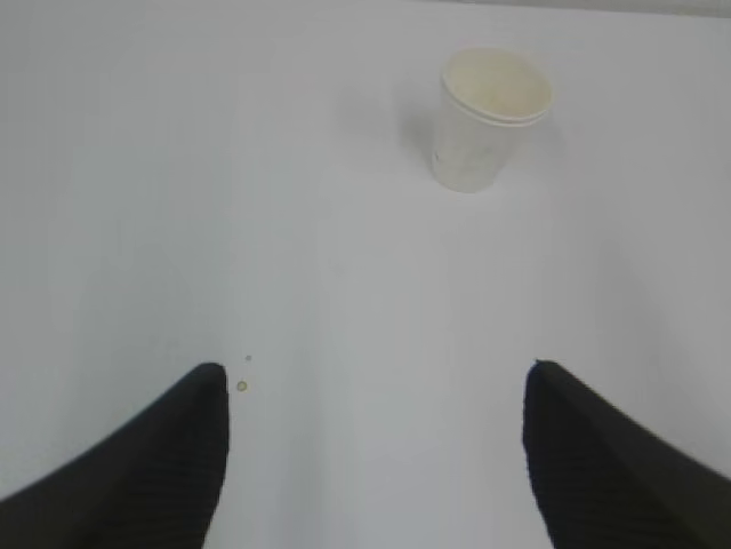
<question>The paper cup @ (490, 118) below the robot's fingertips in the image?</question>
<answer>No.</answer>
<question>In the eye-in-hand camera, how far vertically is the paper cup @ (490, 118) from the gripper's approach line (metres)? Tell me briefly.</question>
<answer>Target offset 0.025m up.</answer>
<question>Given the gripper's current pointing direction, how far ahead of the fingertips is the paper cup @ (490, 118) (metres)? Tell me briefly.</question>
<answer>Estimated 0.269m.</answer>
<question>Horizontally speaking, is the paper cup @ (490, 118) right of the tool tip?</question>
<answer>Yes.</answer>
